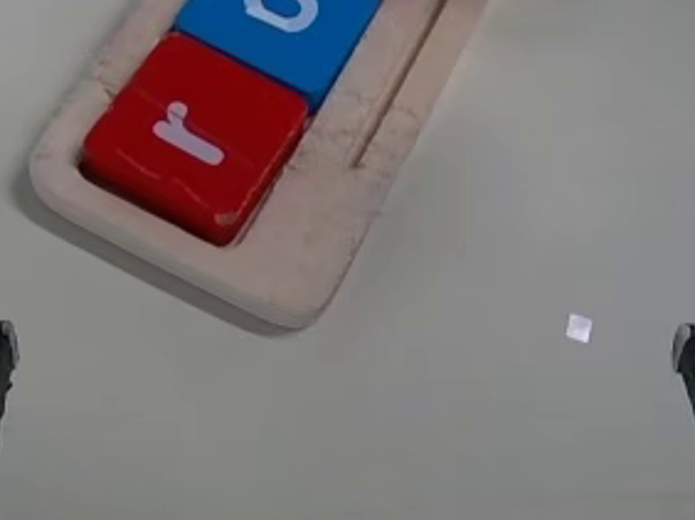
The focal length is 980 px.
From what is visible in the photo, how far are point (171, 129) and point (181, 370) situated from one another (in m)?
0.04

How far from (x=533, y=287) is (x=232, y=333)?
0.180ft

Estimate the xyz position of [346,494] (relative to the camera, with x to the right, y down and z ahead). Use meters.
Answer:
(0.000, 0.037, 0.154)

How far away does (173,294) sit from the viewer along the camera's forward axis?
0.16 m

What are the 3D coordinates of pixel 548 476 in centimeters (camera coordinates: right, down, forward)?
(3.2, 3.6, 16.1)

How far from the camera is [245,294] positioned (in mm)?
164

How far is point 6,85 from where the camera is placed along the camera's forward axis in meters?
0.17

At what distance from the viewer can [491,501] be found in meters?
0.16

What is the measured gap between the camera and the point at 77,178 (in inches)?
6.49

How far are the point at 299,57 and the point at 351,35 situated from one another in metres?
0.01

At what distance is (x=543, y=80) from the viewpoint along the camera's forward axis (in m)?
0.20

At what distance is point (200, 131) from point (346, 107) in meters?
0.03

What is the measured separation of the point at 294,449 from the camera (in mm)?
156

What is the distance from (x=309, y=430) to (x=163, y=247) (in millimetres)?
39

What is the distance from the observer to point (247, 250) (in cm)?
16.7

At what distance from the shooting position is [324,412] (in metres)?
0.16

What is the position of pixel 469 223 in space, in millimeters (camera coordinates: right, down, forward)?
(22, -7, 180)
